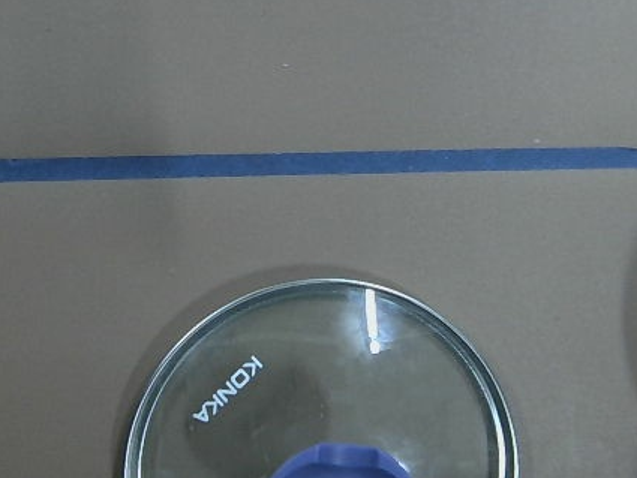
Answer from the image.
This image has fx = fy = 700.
Tell me the distance from the viewpoint to point <117, 171>.

11.8 inches from the camera.

please estimate depth for point <483, 297>

Depth: 12.5 inches.

Find the distance between point <200, 129> and the camera.

11.9 inches or so.

Please report the distance between the lens and point <547, 54>.

Point <547, 54> sits about 12.4 inches away.

